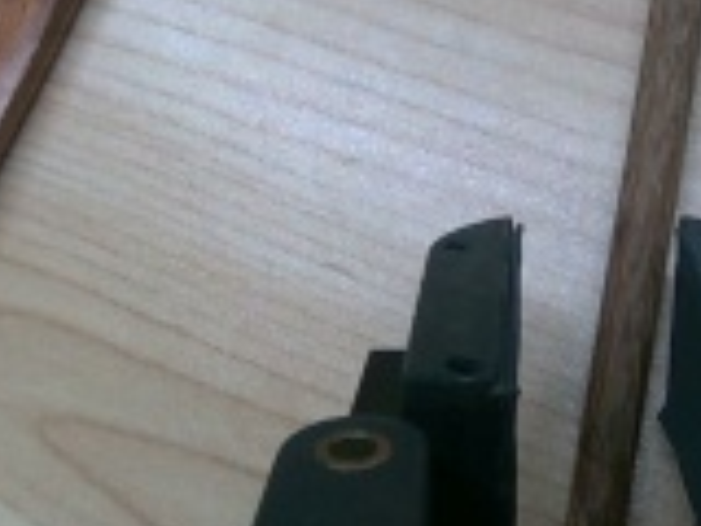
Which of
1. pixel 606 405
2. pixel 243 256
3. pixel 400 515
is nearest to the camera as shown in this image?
pixel 400 515

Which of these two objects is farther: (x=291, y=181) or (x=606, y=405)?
(x=291, y=181)

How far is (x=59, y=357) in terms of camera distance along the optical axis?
136mm

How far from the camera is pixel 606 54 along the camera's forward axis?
123mm

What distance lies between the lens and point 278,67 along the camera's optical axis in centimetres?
13.7

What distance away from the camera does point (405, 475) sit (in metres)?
0.07

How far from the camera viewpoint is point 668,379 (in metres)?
0.10

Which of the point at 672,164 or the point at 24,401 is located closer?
the point at 672,164

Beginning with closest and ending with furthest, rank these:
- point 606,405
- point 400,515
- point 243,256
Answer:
1. point 400,515
2. point 606,405
3. point 243,256

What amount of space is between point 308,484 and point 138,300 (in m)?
0.07

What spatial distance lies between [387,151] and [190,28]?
0.04 metres

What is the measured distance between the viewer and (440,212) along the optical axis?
12.5cm

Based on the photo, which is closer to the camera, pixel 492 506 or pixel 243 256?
pixel 492 506

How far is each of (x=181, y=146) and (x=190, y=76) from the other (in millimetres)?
11

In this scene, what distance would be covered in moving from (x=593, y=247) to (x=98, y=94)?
7.5 cm

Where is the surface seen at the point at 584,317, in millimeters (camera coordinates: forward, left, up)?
(115, -29, -7)

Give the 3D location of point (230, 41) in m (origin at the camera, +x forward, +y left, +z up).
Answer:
(0.140, 0.016, 0.032)

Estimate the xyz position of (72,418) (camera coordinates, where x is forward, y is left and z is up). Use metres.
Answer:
(0.133, 0.035, -0.020)

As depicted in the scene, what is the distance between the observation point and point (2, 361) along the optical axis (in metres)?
0.14

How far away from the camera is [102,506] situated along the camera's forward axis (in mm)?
129

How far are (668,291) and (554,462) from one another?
0.03 metres

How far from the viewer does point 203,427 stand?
12.7 cm

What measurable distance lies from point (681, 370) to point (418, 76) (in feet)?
0.20
